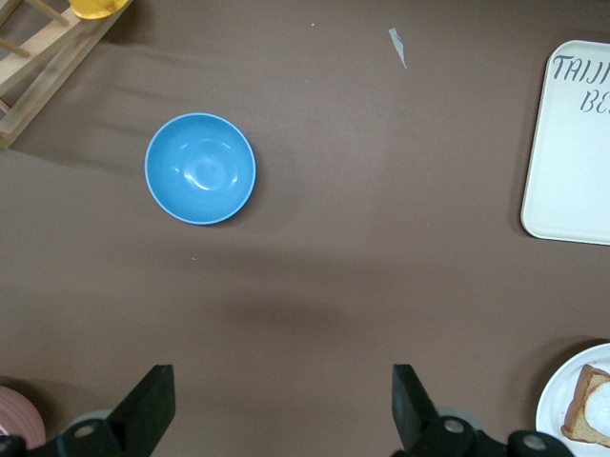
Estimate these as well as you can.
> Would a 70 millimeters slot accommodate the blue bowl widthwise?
No
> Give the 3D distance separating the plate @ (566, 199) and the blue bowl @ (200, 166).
approx 507 millimeters
